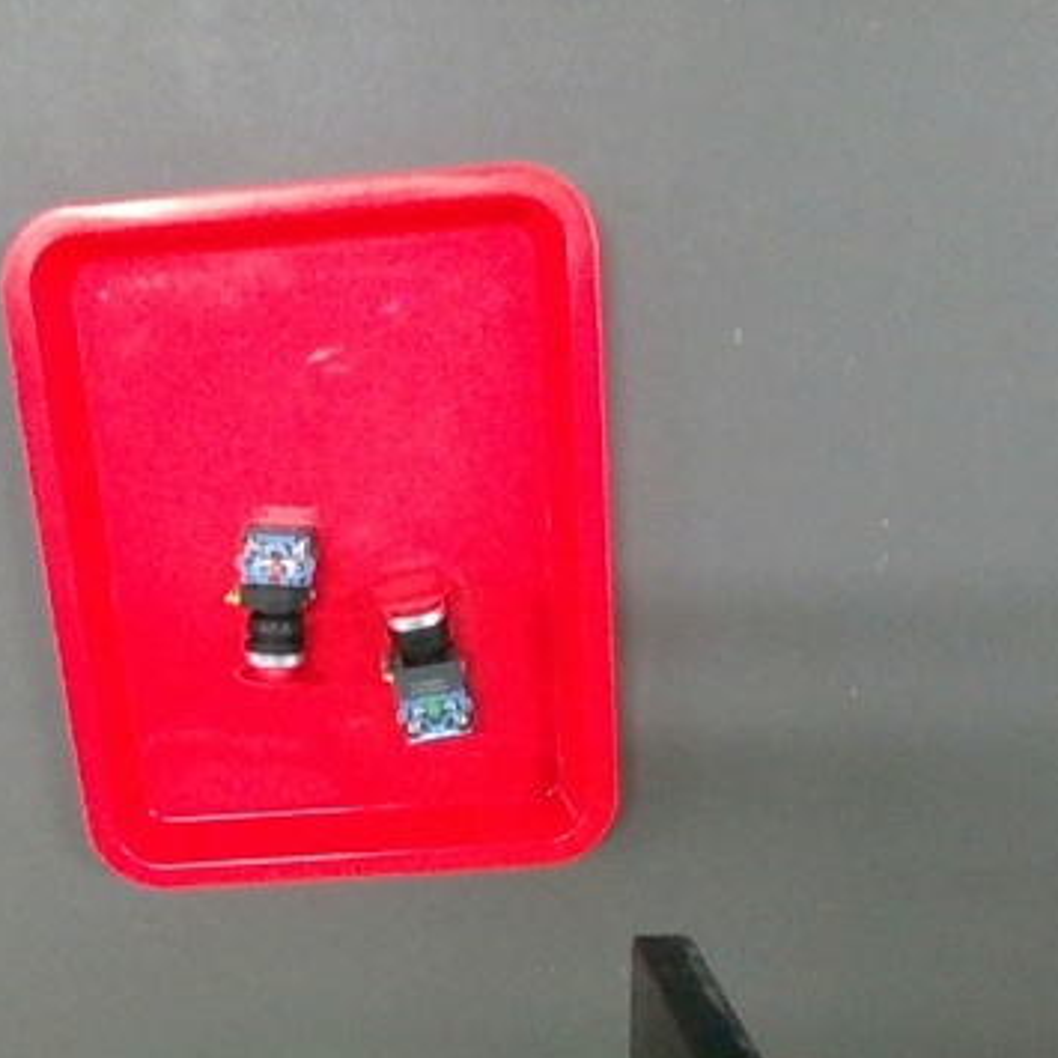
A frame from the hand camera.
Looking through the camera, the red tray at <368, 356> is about 21.3 inches away.
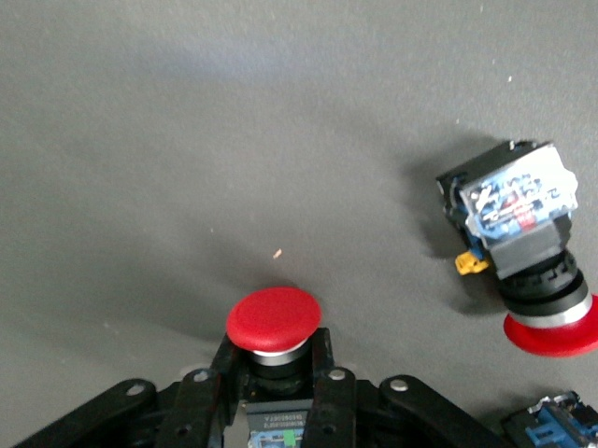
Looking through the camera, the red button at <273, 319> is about 5.4 inches away.
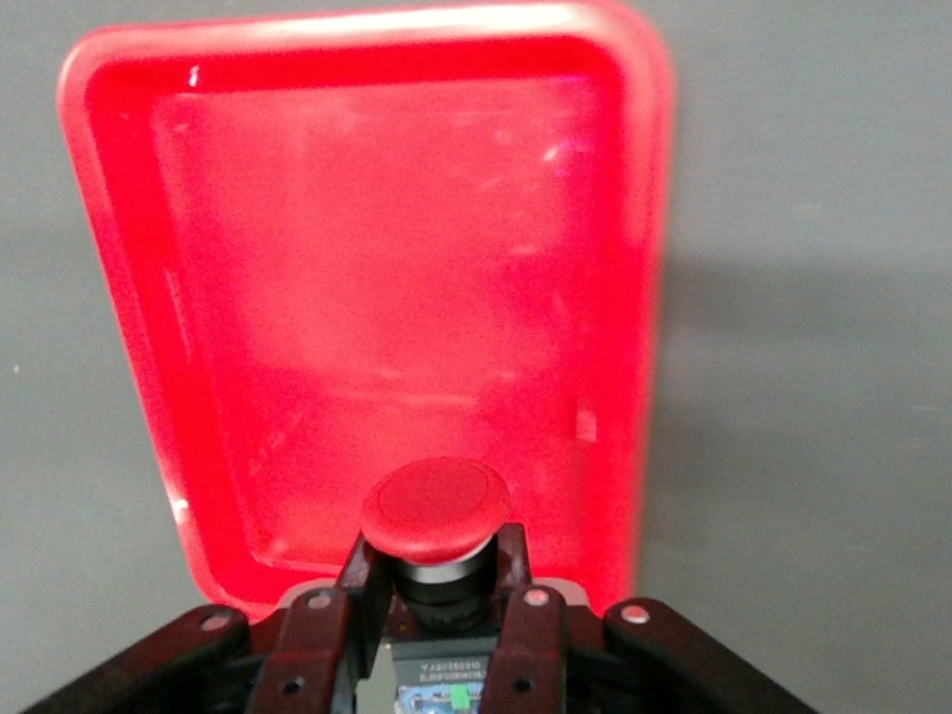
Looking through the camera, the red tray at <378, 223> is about 11.2 inches away.
